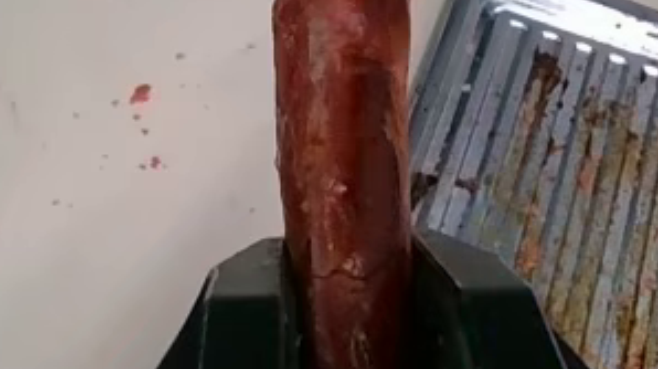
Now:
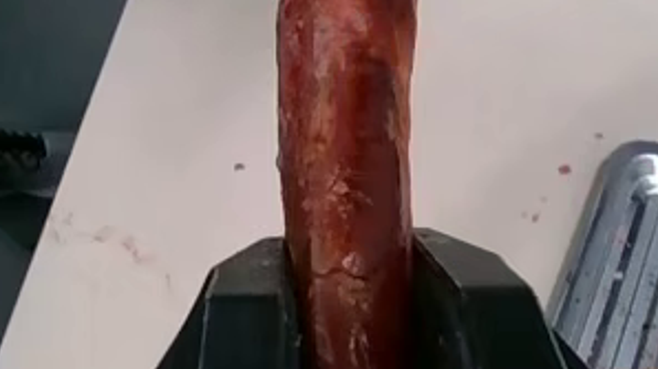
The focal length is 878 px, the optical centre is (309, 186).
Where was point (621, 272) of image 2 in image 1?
[469, 85]
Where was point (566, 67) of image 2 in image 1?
out of view
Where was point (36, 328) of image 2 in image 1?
out of view
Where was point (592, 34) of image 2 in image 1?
out of view
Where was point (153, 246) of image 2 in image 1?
out of view
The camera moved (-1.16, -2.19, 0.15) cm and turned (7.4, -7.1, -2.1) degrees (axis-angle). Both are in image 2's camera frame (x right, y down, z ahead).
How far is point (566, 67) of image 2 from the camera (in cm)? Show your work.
In image 1: out of view, so can't triangulate
Estimated depth ≈ 34.1 cm
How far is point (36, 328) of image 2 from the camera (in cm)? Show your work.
In image 1: out of view, so can't triangulate
Estimated depth ≈ 27.2 cm
